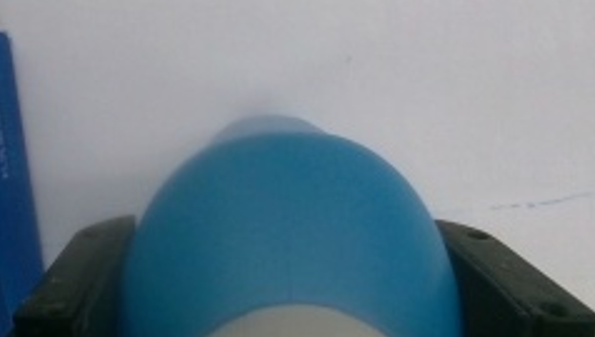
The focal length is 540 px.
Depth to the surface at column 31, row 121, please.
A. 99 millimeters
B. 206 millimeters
B
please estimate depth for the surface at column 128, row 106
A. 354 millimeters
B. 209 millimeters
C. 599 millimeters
B
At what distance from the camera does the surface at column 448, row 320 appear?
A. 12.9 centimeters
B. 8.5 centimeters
B
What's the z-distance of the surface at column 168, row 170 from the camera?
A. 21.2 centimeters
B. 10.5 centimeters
A
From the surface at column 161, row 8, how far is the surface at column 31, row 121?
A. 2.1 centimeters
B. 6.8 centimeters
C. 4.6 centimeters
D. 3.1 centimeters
B
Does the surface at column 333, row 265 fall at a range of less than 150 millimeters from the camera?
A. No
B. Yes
B
